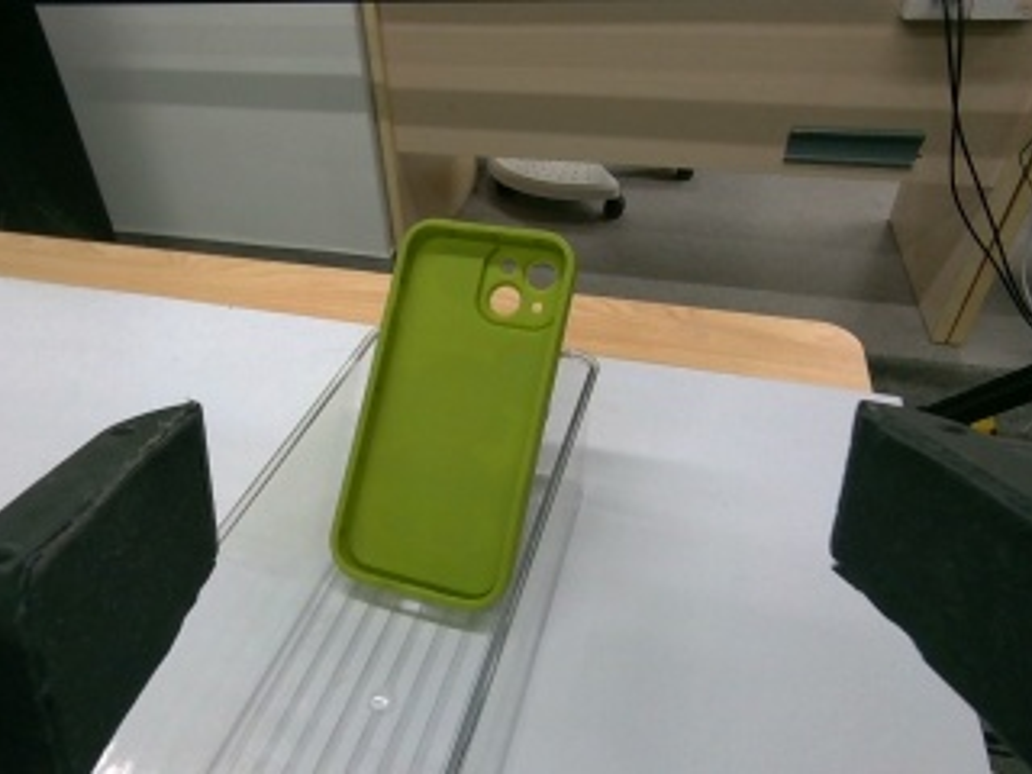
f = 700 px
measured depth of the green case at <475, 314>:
11.8 in.
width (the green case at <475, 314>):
3.0 in.
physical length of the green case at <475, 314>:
6.1 in.
